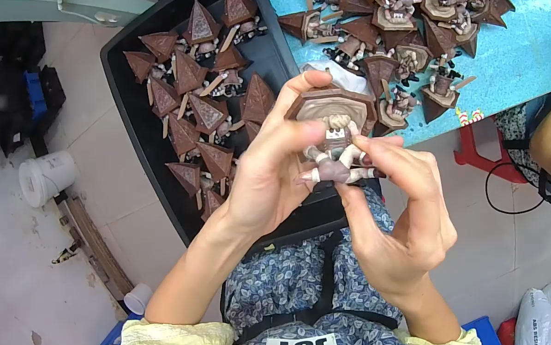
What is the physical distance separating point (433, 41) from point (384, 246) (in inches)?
13.18

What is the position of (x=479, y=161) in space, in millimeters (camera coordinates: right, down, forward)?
(766, -42, 879)

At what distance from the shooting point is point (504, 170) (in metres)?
0.683

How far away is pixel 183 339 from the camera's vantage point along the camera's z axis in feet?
0.834

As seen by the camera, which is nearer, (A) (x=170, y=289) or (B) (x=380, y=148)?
(B) (x=380, y=148)

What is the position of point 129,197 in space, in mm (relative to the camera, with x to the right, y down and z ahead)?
(-791, 129, 1391)

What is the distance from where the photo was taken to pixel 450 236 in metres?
0.157

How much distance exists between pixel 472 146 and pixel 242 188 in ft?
3.428

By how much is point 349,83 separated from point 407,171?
27.0 centimetres

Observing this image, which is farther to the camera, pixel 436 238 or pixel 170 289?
pixel 170 289

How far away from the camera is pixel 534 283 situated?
1065 millimetres

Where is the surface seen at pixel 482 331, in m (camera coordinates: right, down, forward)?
(1.232, 0.991, 1.195)

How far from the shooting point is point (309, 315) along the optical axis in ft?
1.204

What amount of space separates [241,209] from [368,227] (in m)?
0.087

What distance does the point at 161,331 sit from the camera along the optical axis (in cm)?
25.9

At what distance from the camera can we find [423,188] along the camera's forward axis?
14.5cm

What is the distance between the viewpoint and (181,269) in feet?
0.804

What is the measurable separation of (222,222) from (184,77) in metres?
0.312

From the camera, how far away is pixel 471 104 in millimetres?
403

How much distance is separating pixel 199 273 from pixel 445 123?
444mm
